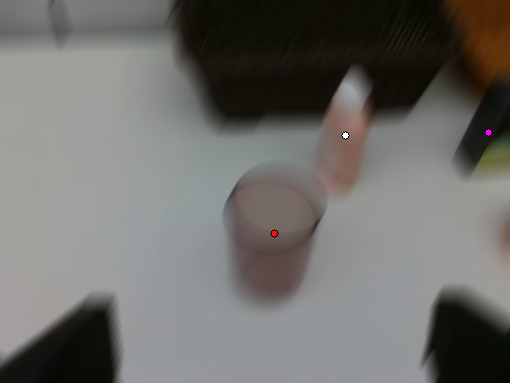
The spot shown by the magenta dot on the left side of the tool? no
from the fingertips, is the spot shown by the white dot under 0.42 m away yes
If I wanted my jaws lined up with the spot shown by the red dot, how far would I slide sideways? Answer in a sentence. The sideways correction needed to align the end effector with the spot shown by the red dot is 0.017 m right.
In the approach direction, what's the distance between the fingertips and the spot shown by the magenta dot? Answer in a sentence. The remaining forward travel before the fingers are even with the spot shown by the magenta dot is 0.315 m.
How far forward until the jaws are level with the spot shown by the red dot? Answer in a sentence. Looking down the gripper's axis, the fingertips are behind the spot shown by the red dot by 0.224 m.
